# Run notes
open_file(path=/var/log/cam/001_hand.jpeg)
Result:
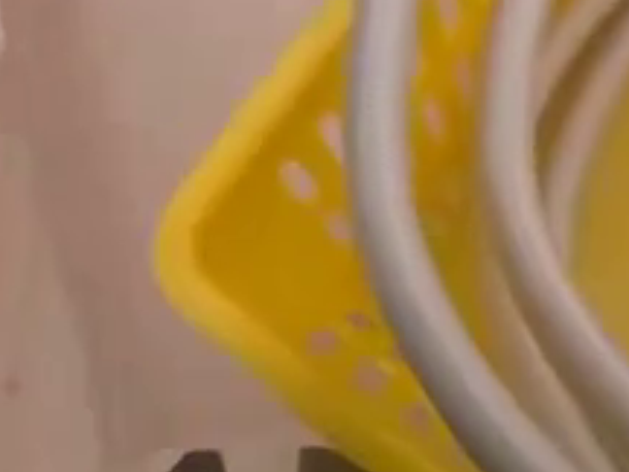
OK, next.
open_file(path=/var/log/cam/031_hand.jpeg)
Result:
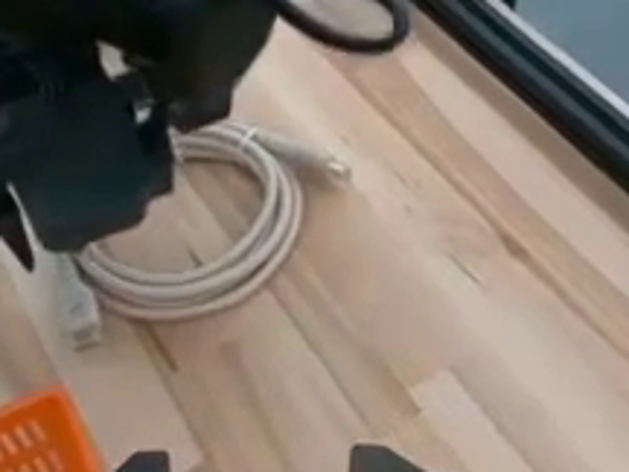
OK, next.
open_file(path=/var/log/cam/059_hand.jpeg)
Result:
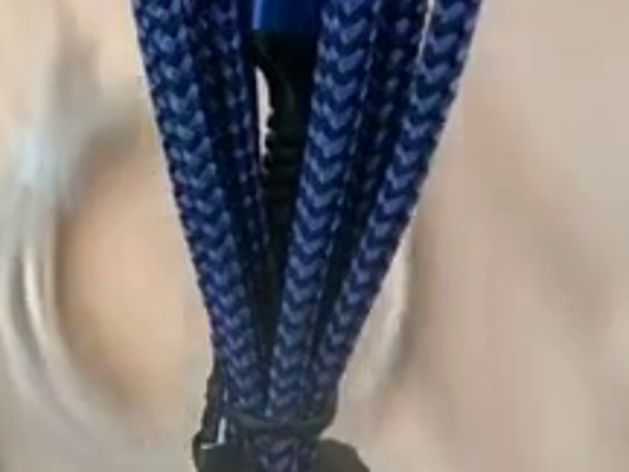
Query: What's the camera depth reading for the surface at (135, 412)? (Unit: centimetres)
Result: 30.5
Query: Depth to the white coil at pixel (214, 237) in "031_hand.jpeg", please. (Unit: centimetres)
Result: 51.0
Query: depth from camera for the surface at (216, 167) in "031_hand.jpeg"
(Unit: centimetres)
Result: 54.0
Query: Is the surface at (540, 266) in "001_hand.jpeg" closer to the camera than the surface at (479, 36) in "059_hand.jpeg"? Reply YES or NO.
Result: YES
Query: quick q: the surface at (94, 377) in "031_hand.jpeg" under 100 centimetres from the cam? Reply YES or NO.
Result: YES
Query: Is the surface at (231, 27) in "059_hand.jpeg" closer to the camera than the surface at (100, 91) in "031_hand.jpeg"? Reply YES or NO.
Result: YES
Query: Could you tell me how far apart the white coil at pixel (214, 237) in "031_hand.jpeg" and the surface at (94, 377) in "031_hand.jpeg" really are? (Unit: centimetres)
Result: 10.2
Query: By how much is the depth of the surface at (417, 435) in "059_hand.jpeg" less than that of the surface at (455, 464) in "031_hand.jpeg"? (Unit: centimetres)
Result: 15.2
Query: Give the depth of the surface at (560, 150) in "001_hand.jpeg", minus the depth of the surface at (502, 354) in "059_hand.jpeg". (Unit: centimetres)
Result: -11.7
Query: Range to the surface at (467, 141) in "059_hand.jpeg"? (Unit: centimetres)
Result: 28.6
